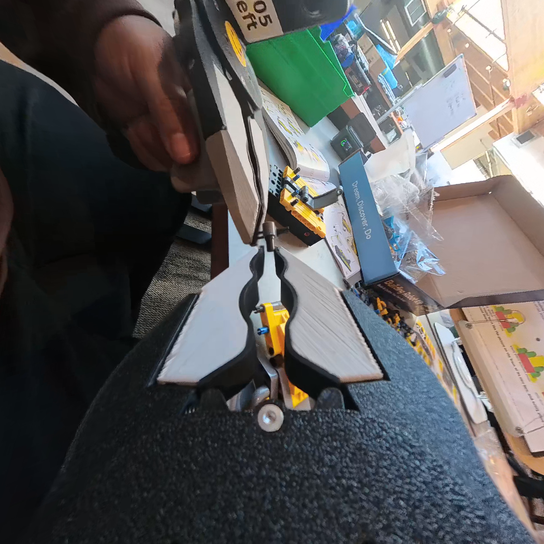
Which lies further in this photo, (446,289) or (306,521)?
(446,289)

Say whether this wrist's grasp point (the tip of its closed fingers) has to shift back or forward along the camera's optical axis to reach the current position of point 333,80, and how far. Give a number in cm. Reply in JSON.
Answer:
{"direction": "forward", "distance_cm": 27.7}

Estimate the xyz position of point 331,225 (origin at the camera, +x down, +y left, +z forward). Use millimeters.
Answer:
(-77, -99, 378)

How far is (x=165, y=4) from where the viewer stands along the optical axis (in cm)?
125.0

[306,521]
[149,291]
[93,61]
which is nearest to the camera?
[306,521]

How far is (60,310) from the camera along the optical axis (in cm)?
21.9

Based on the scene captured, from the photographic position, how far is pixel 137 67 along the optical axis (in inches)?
5.50

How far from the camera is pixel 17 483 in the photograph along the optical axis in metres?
0.14

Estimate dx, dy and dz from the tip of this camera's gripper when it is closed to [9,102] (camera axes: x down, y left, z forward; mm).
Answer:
(-150, 254, 69)

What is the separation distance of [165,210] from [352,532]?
0.39 m

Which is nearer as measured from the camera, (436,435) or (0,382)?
(436,435)

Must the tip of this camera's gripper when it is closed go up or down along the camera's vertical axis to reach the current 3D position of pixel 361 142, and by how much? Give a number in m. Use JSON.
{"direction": "up", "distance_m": 0.323}

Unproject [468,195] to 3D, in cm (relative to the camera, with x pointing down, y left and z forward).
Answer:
(-20.4, -52.2, 60.7)

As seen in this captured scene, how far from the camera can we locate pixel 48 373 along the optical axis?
6.92 inches

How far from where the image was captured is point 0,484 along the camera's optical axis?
0.13 metres

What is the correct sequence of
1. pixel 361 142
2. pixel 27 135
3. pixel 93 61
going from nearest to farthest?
1. pixel 93 61
2. pixel 27 135
3. pixel 361 142

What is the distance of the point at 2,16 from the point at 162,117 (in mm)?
121

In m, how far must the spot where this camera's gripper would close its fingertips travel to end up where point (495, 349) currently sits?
0.58

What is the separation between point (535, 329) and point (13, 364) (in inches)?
30.86

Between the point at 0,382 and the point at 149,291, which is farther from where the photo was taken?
the point at 149,291

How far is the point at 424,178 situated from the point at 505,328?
37.4cm

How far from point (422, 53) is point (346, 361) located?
6.28 m

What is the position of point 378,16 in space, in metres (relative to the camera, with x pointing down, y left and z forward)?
(-4.137, -1.721, 3.692)

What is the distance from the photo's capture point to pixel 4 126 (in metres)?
0.21

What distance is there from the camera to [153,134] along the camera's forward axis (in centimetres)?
16.2

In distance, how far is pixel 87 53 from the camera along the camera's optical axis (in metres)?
0.14

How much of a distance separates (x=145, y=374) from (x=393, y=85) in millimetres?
3994
